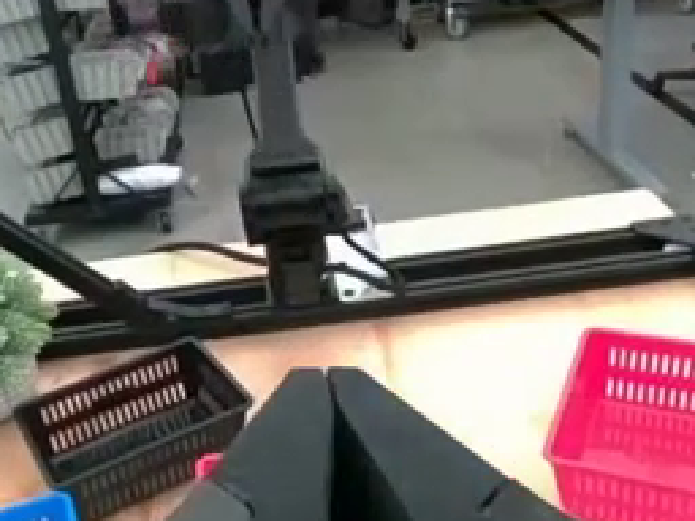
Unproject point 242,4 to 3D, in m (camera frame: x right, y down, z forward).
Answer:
(-0.060, -0.145, 0.497)

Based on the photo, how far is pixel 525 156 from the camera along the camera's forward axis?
3.12 meters

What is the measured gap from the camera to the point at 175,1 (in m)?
0.53

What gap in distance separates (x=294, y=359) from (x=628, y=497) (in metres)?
0.30

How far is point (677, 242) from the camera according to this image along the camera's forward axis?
83.4 cm

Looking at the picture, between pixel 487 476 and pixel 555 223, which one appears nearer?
pixel 487 476

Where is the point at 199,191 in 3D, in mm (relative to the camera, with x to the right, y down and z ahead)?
(-513, -237, 2993)

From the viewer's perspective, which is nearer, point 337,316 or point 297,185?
point 297,185

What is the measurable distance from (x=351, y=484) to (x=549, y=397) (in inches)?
24.54

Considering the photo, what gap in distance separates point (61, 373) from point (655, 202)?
61.1 centimetres

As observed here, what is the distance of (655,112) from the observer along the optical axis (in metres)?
3.41

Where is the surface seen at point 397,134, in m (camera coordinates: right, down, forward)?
(0.177, -0.477, 3.385)

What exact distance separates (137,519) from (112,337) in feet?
0.73

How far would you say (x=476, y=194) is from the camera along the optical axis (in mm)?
2867

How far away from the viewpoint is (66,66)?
2621 mm

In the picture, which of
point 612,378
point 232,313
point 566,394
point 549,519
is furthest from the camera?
point 232,313

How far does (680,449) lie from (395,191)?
2.34m

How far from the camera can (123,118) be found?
112.74 inches

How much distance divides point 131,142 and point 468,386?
7.862 feet

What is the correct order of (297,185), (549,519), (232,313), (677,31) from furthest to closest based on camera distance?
1. (677,31)
2. (232,313)
3. (297,185)
4. (549,519)

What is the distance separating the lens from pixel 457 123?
343.8 centimetres

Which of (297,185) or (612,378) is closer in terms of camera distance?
(612,378)

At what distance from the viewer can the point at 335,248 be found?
32.74 inches
